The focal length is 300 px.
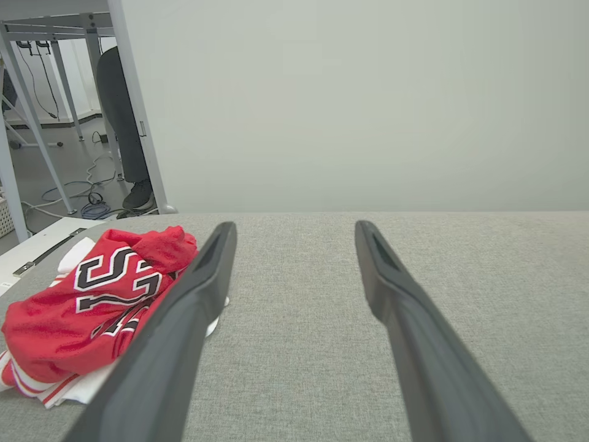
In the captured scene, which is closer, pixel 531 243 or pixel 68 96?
pixel 531 243

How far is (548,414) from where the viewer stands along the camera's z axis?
214 mm

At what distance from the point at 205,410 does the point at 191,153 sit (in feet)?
1.88

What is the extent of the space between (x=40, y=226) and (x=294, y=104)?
1174mm

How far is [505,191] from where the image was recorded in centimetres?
69.7

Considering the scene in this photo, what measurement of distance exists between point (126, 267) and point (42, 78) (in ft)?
9.42

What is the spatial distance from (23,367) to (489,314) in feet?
1.27

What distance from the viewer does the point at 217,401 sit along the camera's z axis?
0.23 metres

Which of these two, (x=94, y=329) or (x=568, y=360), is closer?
(x=94, y=329)

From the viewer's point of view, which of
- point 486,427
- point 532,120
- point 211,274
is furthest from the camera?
point 532,120

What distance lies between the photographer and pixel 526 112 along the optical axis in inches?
23.74

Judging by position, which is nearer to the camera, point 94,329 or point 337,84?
point 94,329

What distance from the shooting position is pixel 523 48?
21.35 inches

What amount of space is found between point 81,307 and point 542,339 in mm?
382

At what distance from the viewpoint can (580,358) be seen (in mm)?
249

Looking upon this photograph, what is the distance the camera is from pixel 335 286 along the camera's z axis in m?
0.32

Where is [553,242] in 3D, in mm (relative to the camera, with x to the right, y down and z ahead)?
(339, 28, 393)

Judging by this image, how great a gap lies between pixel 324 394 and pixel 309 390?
0.039 feet

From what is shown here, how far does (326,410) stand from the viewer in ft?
0.72

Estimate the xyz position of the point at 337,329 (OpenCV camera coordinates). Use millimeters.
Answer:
(39, 99, 276)

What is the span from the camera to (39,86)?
2.13 meters

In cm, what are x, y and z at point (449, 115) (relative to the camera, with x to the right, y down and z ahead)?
(31.7, -21.6, 61.2)

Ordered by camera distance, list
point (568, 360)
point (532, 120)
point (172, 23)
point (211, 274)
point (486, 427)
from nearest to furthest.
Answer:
1. point (486, 427)
2. point (211, 274)
3. point (568, 360)
4. point (172, 23)
5. point (532, 120)
